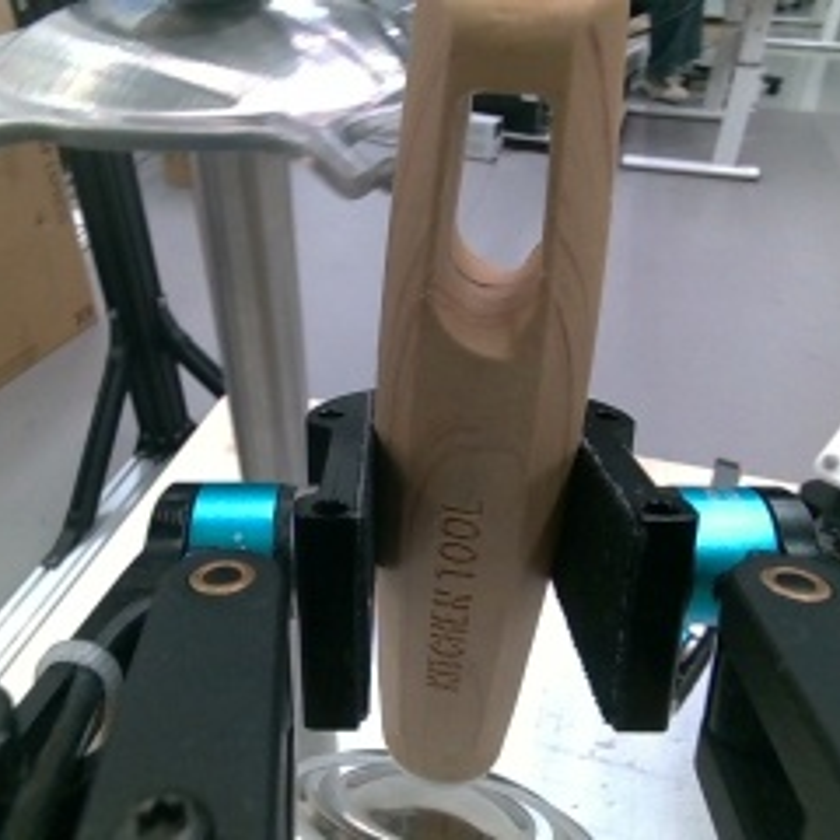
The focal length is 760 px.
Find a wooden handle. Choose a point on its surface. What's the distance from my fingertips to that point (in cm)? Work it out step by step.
Where the fingertips would meet: pixel (454, 470), depth ≈ 11.4 cm
Wooden handle: pixel (488, 327), depth ≈ 8.6 cm
Forward = object depth − fingertip depth = 8.6 − 11.4 = -2.8 cm
Right of the fingertips ≈ 0.2 cm
Down from the fingertips ≈ -1.8 cm
Straight-line distance = √(forward² + right² + down²) = √((-2.8)² + 0.2² + (-1.8)²) = 3.3 cm
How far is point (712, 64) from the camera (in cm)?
353.5
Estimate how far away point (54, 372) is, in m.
1.855
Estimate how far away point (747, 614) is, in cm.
6.7
